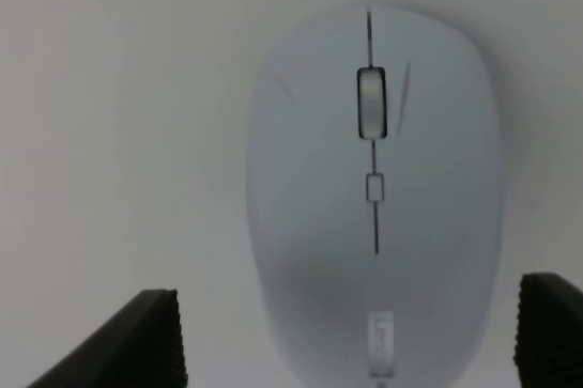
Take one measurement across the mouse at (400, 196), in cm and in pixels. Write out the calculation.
Actual size ~ 5.7 cm
Edge pixels: (247, 196), (502, 196)
Apparent size = 502 - 247 = 255 px
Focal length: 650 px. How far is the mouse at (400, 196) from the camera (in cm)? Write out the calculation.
Depth = focal length * actual size / apparent size = 650 * 5.7 / 255 = 14.5 cm
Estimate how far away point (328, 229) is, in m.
0.141
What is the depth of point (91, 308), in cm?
17.6
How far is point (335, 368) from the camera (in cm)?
14.8
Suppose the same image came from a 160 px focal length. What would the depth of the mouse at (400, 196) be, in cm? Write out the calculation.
Depth = focal length * actual size / apparent size = 160 * 5.7 / 255 = 3.6 cm
